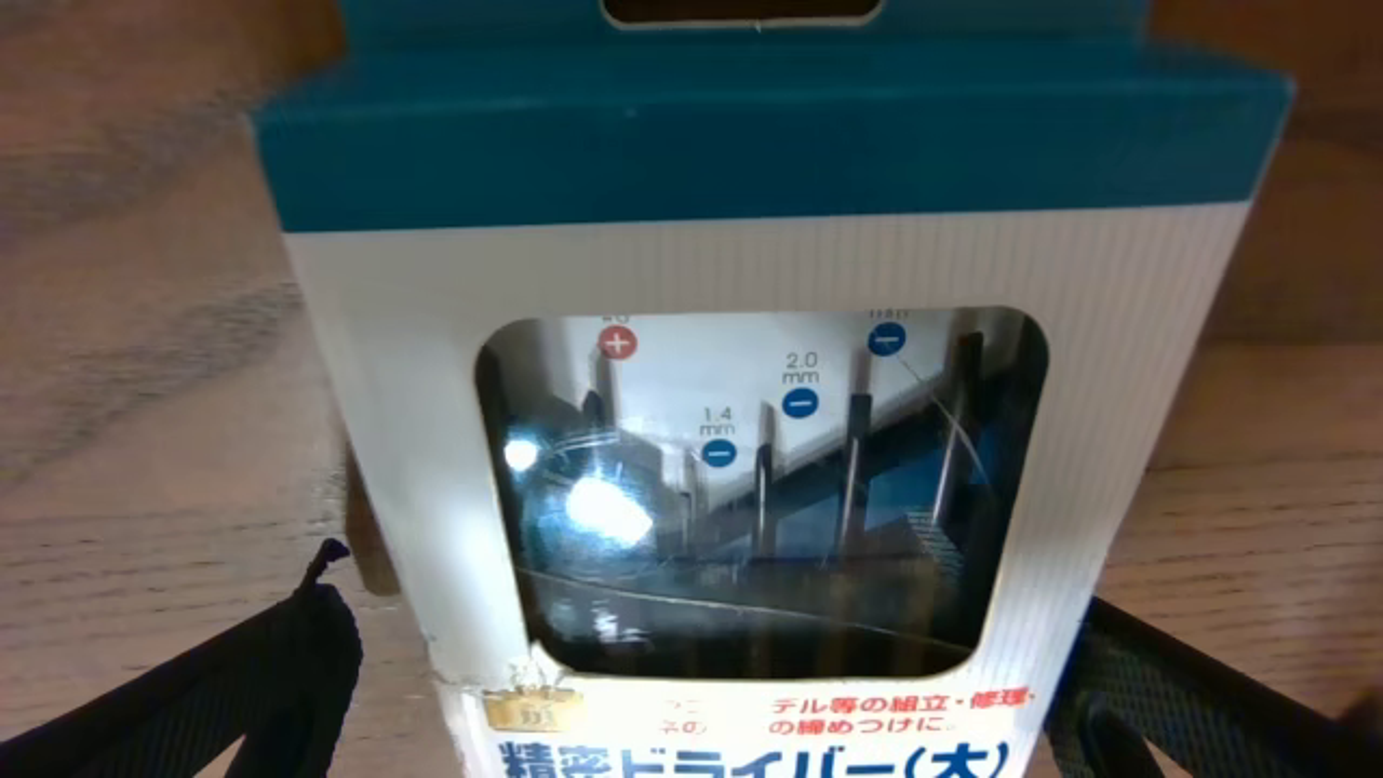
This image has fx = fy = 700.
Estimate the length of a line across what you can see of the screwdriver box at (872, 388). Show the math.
Actual span ≈ 7.3 cm
Endpoints: (333, 388), (1174, 388)
Apparent span = 1174 − 333 = 841 px
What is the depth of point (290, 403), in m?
0.09
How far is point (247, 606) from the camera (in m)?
0.10
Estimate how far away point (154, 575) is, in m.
0.10
